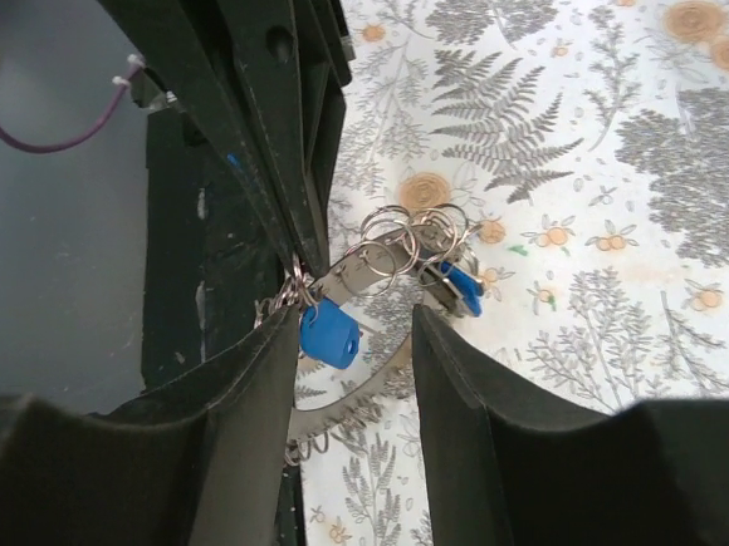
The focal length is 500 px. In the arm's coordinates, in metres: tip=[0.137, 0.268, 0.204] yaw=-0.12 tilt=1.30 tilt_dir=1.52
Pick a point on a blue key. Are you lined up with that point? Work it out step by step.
Blue key: at (328, 330)
Where the gripper would land, going straight down: (435, 399)
Offset right in the image ~ -0.020 m
Offset up in the image ~ 0.007 m
Image right, in the arm's axes = (cos(yaw), sin(yaw)) = (cos(-0.12), sin(-0.12)) = (0.993, -0.120)
Image up, in the arm's axes = (-sin(yaw), cos(yaw)) = (0.120, 0.993)
Move = offset right * image right + offset up * image up = -0.020 * (0.993, -0.120) + 0.007 * (0.120, 0.993) = (-0.019, 0.009) m
New position = tip + move = (0.137, 0.268) + (-0.019, 0.009) = (0.118, 0.277) m
Length of the move = sqrt((-0.019)**2 + 0.009**2) = 0.021 m
Lined up (within 0.02 m)? 0.021 >= 0.02, so no
